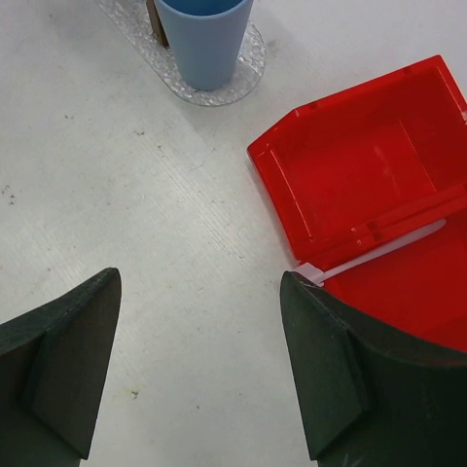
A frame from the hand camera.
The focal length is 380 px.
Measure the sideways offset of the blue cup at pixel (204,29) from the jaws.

Right by 0.2cm

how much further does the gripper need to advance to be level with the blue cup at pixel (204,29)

Approximately 22.6cm

